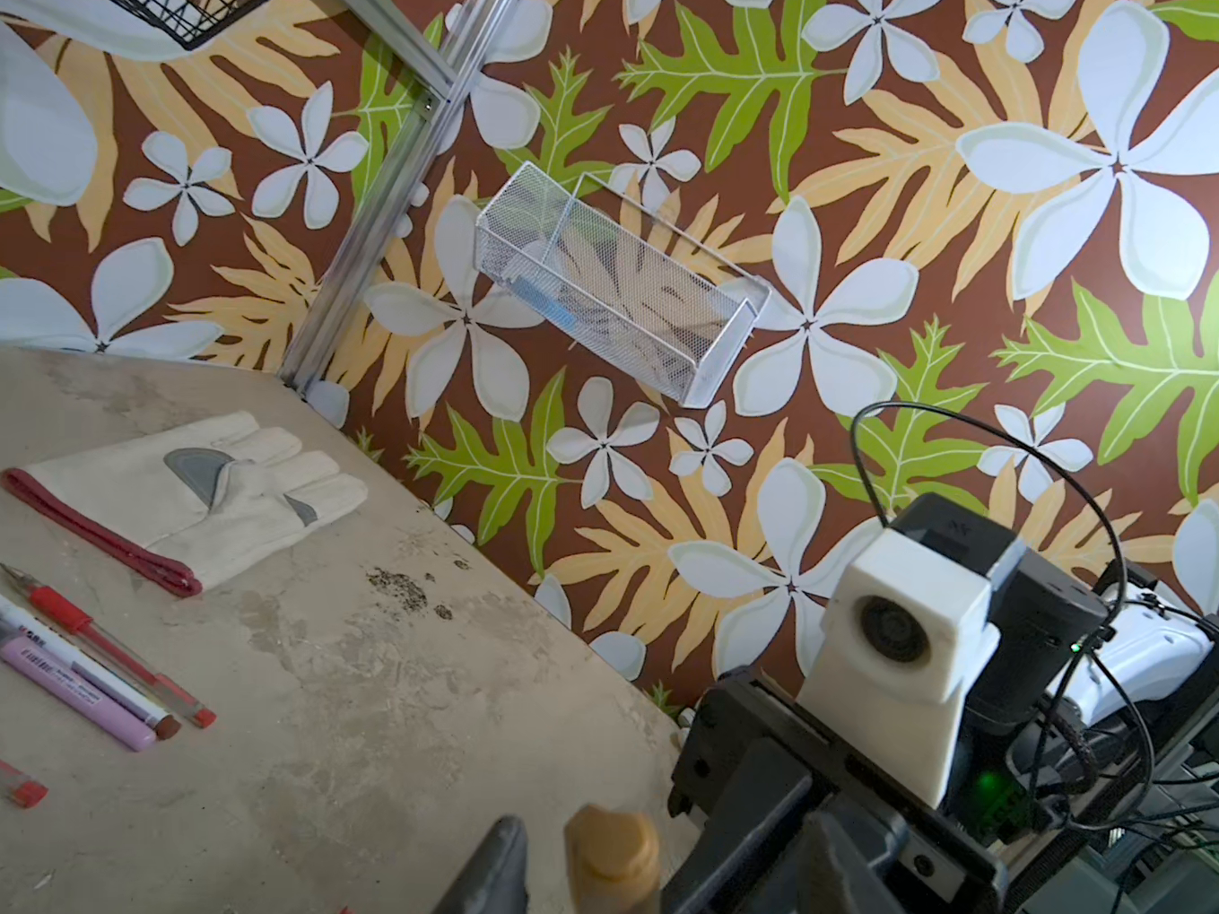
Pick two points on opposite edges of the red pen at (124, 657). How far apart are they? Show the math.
Actual size ≈ 13.9 cm
Edge pixels: (0, 566), (212, 722)
Size in pixels = sqrt((212 - 0)^2 + (722 - 566)^2) = 263 px
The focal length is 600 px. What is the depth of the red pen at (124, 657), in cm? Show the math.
Distance = focal length * actual size / size in pixels = 600 * 13.9 / 263 = 31.7 cm
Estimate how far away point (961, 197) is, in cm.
61.6
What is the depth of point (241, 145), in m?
0.57
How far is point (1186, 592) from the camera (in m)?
0.62
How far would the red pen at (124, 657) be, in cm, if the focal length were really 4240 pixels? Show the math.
Distance = focal length * actual size / size in pixels = 4240 * 13.9 / 263 = 224.1 cm
